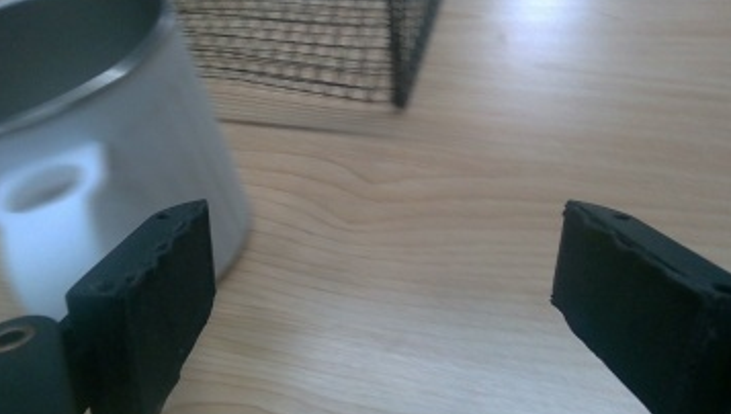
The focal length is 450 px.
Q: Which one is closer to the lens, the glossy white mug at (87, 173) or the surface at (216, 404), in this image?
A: The glossy white mug at (87, 173)
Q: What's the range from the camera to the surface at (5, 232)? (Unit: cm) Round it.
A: 9 cm
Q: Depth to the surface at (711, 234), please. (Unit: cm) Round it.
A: 19 cm
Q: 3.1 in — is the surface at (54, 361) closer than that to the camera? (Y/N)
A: Y
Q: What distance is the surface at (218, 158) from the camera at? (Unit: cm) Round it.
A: 16 cm
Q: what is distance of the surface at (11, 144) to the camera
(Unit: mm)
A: 101 mm
